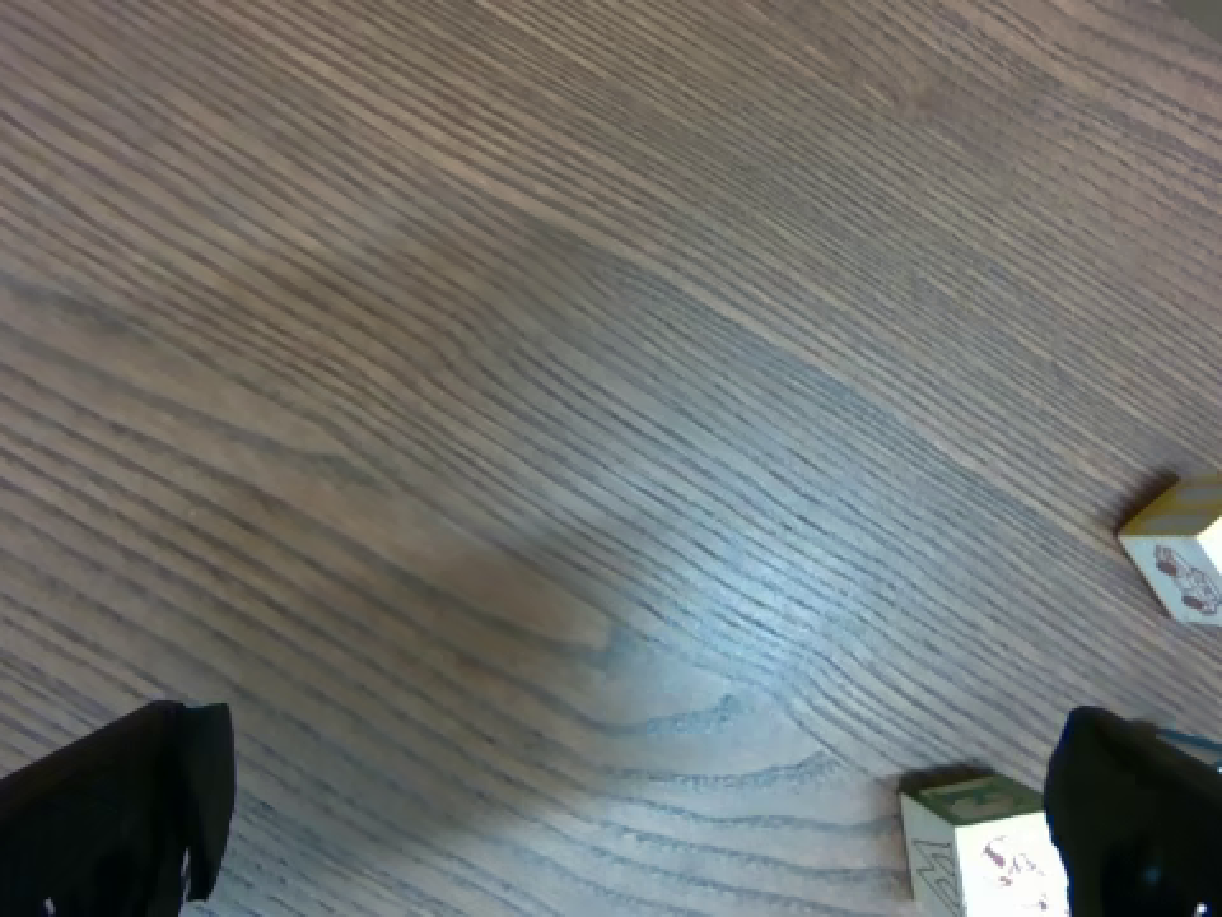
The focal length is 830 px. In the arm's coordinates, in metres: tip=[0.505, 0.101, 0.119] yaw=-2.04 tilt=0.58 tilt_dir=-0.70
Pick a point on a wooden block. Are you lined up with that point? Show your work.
Wooden block: at (1220, 543)
Where the gripper would land: (535, 640)
Offset right in the image ≈ 0.174 m
Offset up in the image ≈ 0.026 m
Image right, in the arm's axes = (cos(yaw), sin(yaw)) = (cos(-2.04), sin(-2.04)) = (-0.452, -0.892)
Image up, in the arm's axes = (-sin(yaw), cos(yaw)) = (0.892, -0.452)
Move = offset right · image right + offset up · image up = 0.174 · (-0.452, -0.892) + 0.026 · (0.892, -0.452) = (-0.055, -0.167) m
New position = tip + move = (0.505, 0.101) + (-0.055, -0.167) = (0.450, -0.066) m
Length of the move = √((-0.055)² + (-0.167)²) = 0.176 m
Lined up (within 0.02 m)? 0.176 ≥ 0.02, so no
